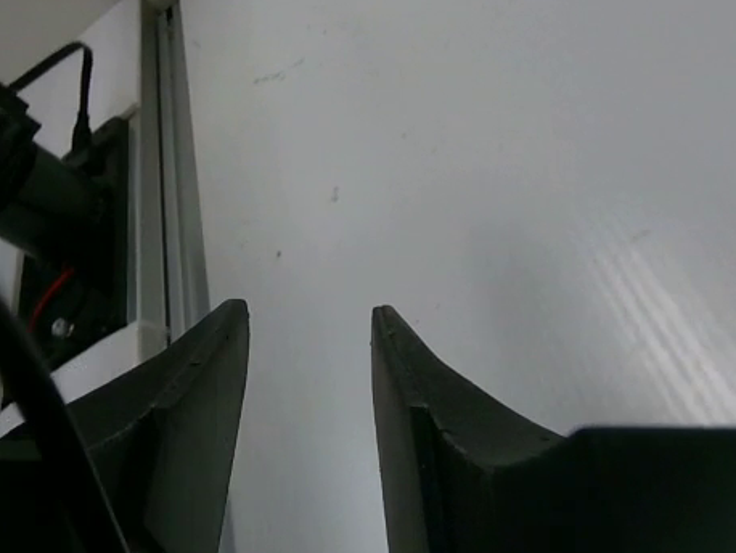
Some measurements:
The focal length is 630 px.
How big is the depth gap between pixel (241, 65) and pixel (590, 132)? (in millimeters) -> 168
depth of pixel (482, 232)
(in millimeters) -> 252
what depth is pixel (73, 208) at
(in millimeters) -> 376
